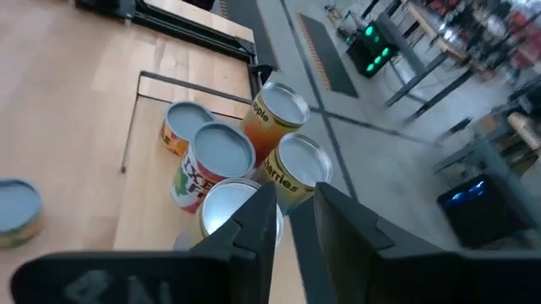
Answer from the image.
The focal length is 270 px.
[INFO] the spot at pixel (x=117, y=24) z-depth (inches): 24
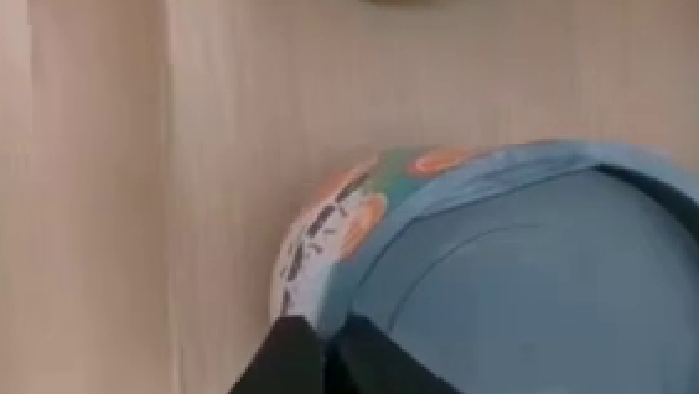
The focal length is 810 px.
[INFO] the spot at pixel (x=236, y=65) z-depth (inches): 7
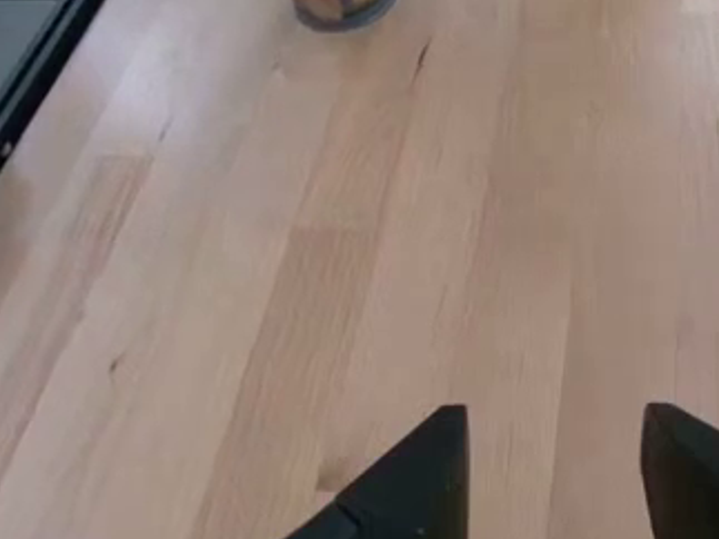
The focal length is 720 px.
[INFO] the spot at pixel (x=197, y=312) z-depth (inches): 14
